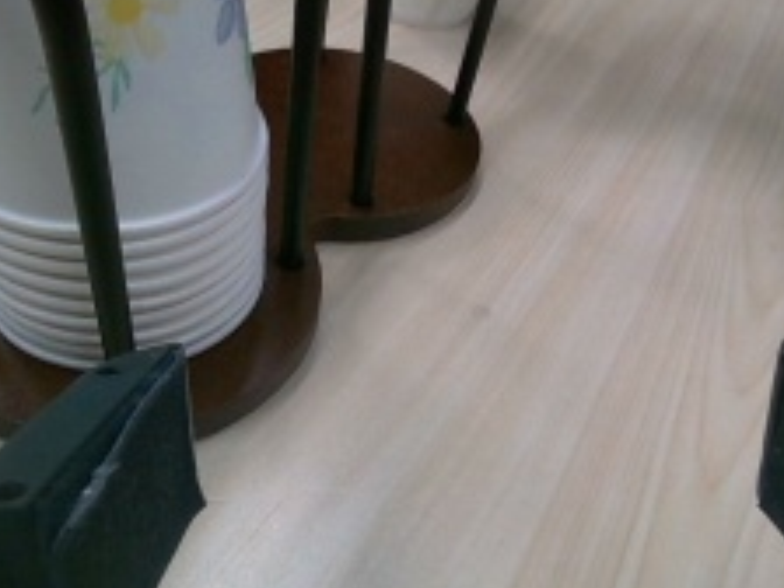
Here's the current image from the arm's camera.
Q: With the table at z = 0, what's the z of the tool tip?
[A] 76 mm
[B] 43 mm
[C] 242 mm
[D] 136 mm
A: A
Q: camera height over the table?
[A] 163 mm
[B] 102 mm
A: A
